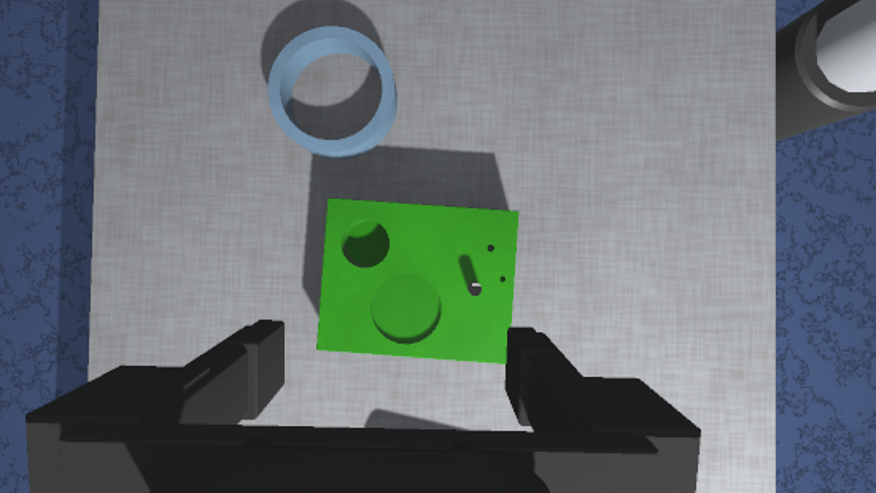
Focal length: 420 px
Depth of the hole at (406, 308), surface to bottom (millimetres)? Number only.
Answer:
3
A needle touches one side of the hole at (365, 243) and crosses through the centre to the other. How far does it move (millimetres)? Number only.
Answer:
34
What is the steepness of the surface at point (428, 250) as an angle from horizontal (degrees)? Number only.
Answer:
0
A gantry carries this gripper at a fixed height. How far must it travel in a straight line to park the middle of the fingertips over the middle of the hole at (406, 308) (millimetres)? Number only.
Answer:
11
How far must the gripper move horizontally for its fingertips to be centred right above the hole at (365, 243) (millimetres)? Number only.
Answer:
56
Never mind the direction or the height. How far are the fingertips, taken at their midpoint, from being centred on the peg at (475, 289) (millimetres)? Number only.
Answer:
38
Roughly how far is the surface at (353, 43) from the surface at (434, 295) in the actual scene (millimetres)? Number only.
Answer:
195
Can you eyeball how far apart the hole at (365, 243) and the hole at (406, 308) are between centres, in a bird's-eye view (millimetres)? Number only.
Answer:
54
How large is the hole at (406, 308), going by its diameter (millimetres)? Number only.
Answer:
49
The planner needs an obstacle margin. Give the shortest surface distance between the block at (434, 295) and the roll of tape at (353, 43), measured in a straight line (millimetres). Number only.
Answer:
35
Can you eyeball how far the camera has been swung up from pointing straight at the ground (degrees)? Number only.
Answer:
1
